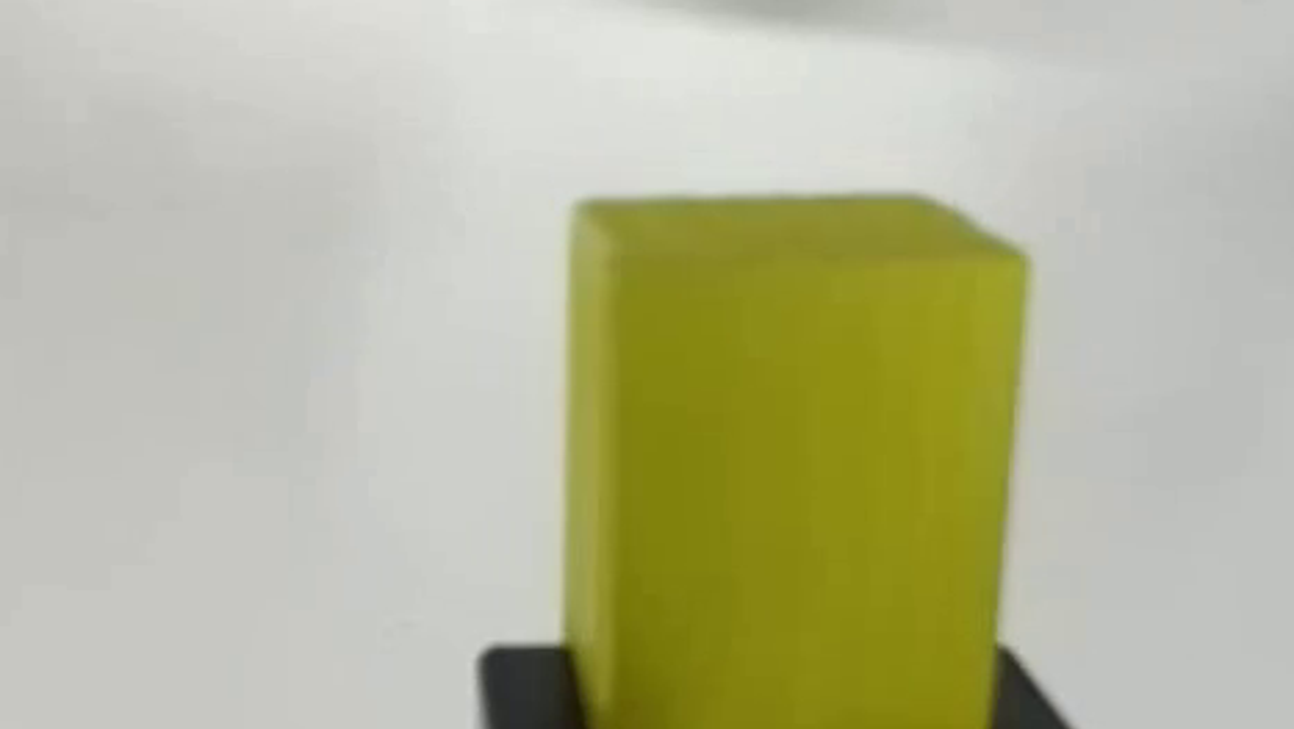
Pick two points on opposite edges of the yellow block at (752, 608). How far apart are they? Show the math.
Physical span ≈ 3.0 cm
Edge pixels: (570, 604), (997, 615)
Apparent span = sqrt((997 - 570)^2 + (615 - 604)^2) = 427 px
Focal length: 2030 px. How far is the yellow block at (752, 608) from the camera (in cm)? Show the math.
Distance from the camera = focal length * physical span / apparent span = 2030 * 3.0 / 427 = 14.3 cm
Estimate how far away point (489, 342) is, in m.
0.239
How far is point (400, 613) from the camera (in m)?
0.278
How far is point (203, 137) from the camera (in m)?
0.221
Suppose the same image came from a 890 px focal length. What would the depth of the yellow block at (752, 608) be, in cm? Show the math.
Distance from the camera = focal length * physical span / apparent span = 890 * 3.0 / 427 = 6.3 cm
